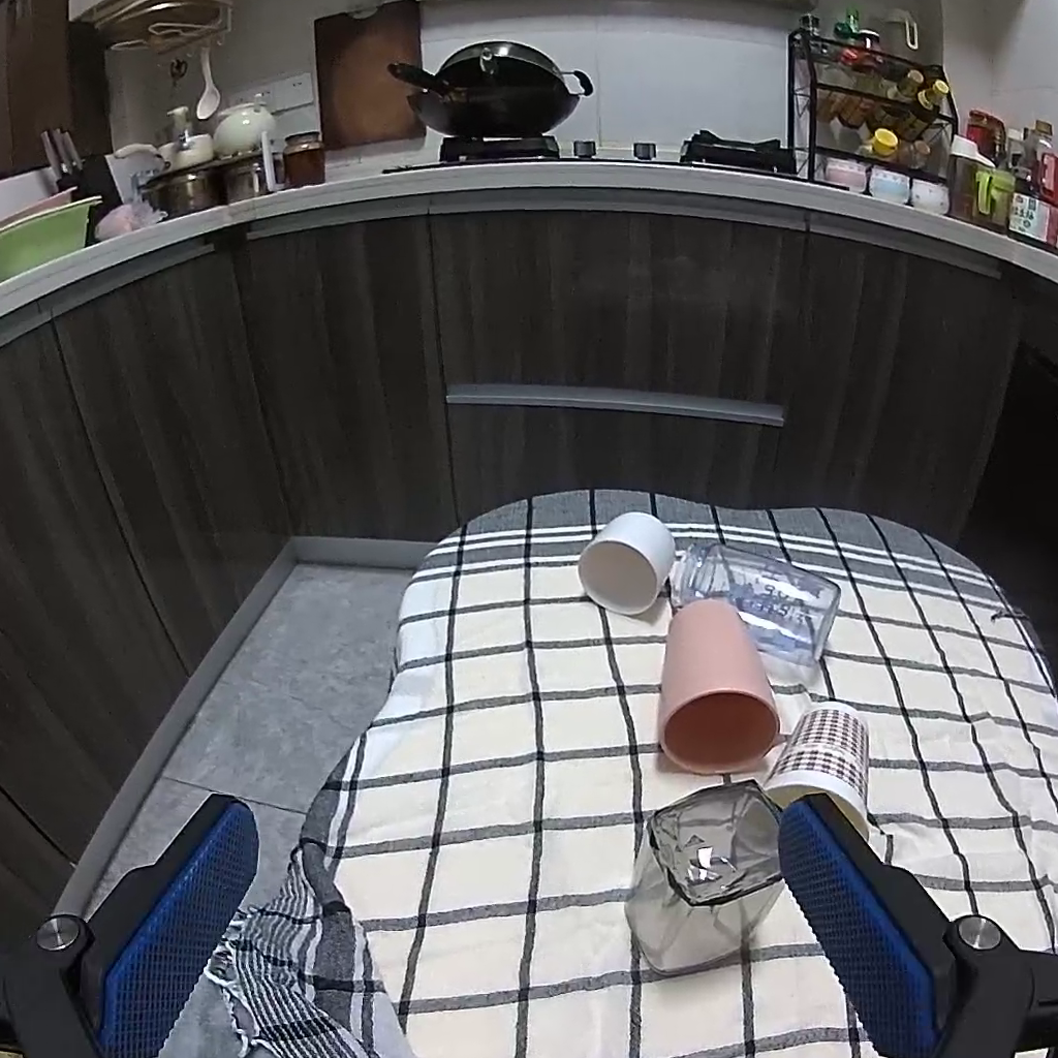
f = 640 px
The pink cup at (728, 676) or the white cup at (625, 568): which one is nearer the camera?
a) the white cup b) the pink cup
b)
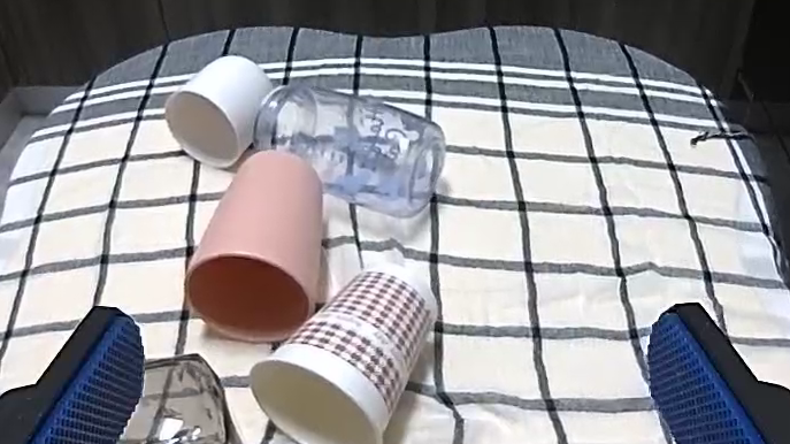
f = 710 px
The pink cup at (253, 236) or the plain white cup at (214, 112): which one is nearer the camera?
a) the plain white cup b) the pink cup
b)
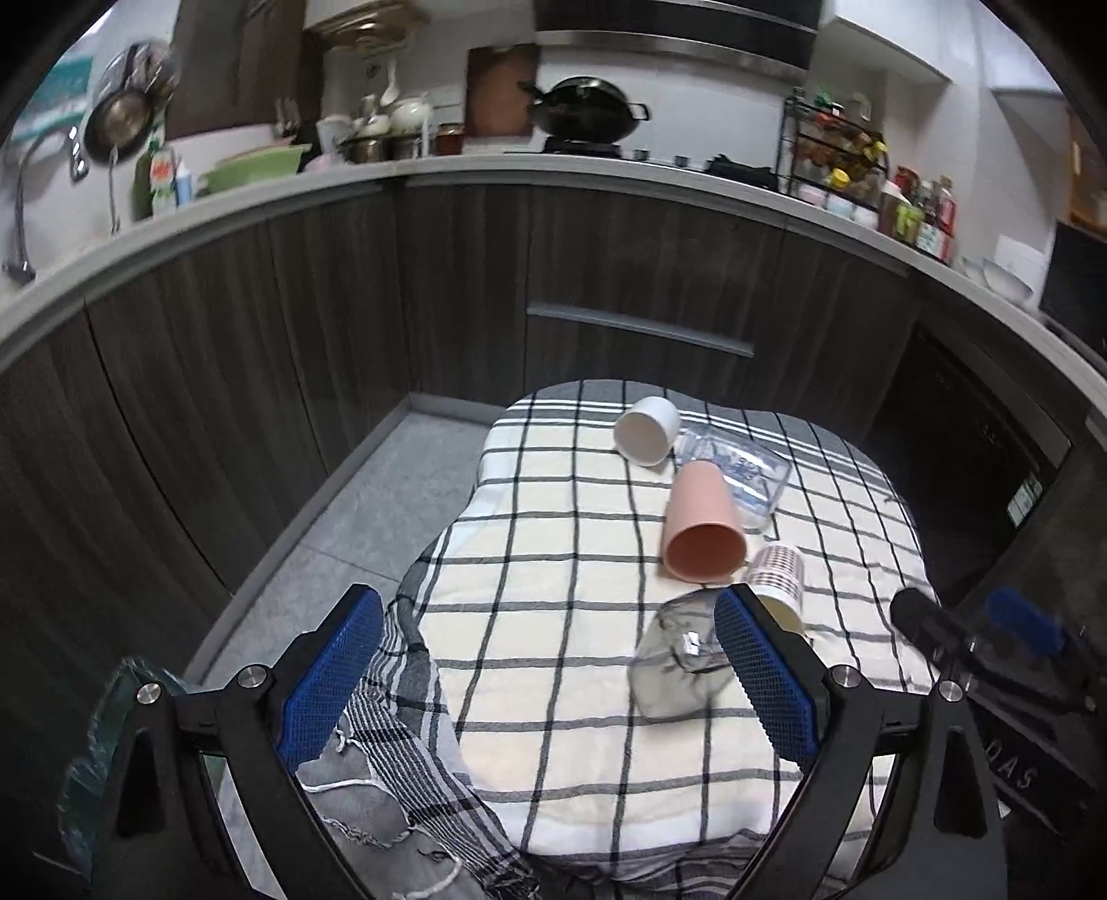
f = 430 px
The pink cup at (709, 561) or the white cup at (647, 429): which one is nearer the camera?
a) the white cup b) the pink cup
b)
